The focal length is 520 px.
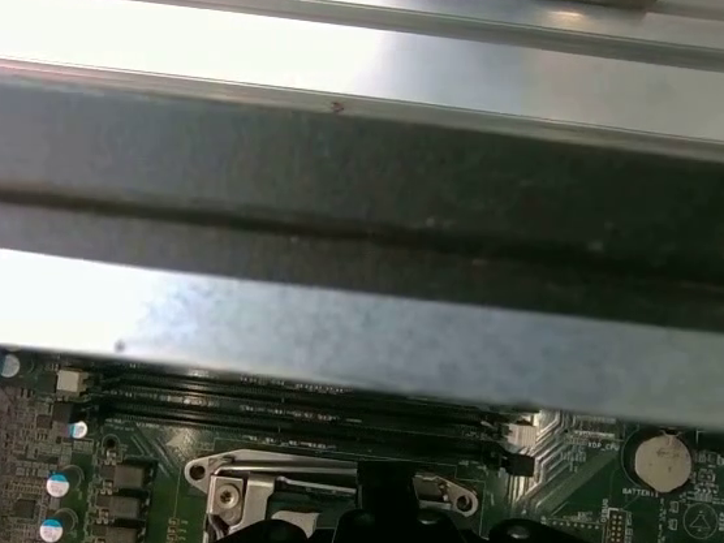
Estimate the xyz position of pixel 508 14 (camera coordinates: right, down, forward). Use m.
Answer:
(0.062, -0.109, 0.222)

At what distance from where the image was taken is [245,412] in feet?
0.586

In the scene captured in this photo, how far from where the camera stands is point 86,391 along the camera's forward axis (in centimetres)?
16.7

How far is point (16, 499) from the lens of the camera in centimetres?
17.4

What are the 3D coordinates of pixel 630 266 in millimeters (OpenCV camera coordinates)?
(18, 0, 36)

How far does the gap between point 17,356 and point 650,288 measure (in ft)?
0.662

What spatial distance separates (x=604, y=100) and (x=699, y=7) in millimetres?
59

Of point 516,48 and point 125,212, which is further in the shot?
point 516,48

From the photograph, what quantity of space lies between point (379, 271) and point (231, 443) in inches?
6.34

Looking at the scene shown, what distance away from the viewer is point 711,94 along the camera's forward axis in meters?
0.222

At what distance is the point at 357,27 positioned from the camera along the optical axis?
8.68 inches

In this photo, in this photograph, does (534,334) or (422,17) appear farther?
(422,17)

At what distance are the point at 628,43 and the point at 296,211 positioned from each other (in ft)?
0.789

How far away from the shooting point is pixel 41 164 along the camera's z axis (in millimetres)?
35

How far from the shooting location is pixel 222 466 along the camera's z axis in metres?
0.175

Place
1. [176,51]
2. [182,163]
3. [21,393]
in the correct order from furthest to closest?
[176,51], [21,393], [182,163]

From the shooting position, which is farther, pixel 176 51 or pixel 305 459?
pixel 176 51

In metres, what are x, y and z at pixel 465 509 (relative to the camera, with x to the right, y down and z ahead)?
(0.036, 0.083, 0.178)

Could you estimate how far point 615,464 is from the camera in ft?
0.597

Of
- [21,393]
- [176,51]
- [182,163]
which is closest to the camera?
[182,163]

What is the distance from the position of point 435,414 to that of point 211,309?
15.6 centimetres

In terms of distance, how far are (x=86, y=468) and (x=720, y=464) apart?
22.5cm

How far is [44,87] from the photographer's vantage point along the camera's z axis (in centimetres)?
3.5
